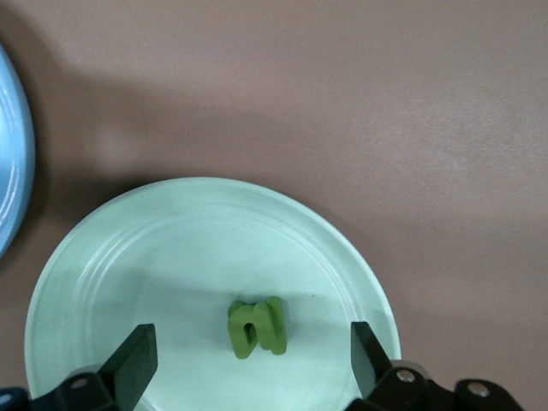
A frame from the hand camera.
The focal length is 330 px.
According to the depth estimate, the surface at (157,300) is 19.1 centimetres from the camera.
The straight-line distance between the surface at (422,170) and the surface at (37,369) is 23.6 centimetres.
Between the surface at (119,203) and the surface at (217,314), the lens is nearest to the surface at (119,203).
